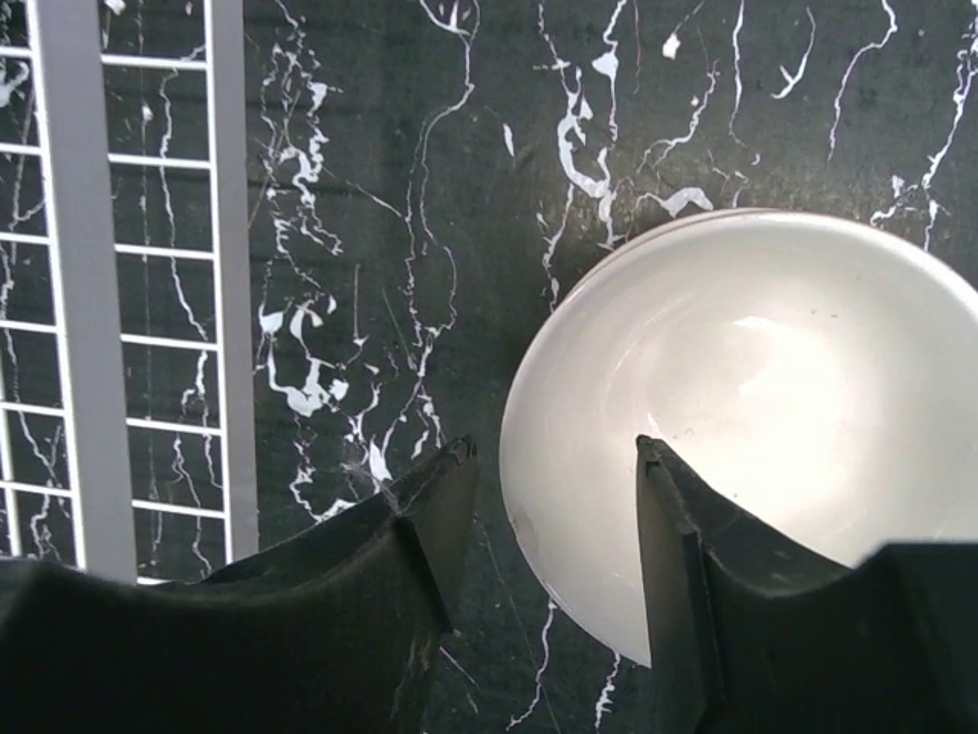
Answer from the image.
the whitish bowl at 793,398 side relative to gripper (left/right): right
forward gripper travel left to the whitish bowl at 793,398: 3.6 centimetres
